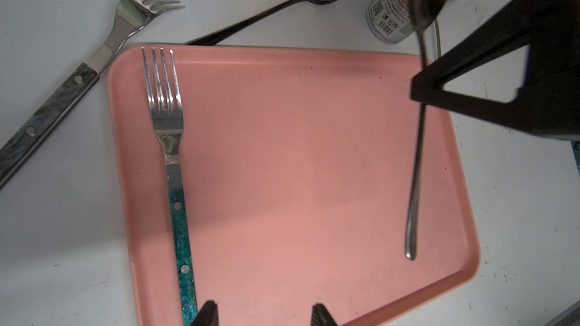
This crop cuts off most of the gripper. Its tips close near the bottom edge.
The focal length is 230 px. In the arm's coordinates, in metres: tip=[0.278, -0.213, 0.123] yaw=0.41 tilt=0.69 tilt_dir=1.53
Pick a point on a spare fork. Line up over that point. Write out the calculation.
Spare fork: at (31, 129)
Going straight down, the gripper lands at: (223, 263)
Offset right in the picture: about -0.134 m
Offset up in the picture: about 0.092 m
Picture right, in the arm's axes = (cos(yaw), sin(yaw)) = (cos(0.41), sin(0.41)) = (0.917, 0.399)
Picture up, in the arm's axes = (-sin(yaw), cos(yaw)) = (-0.399, 0.917)
Move = offset right * picture right + offset up * picture up = -0.134 * (0.917, 0.399) + 0.092 * (-0.399, 0.917) = (-0.160, 0.031) m
Target = tip + move = (0.278, -0.213) + (-0.160, 0.031) = (0.118, -0.182) m
Distance to move = sqrt((-0.160)^2 + 0.031^2) = 0.163 m
Lined up before the move (within 0.02 m)? 0.163 >= 0.02, so no
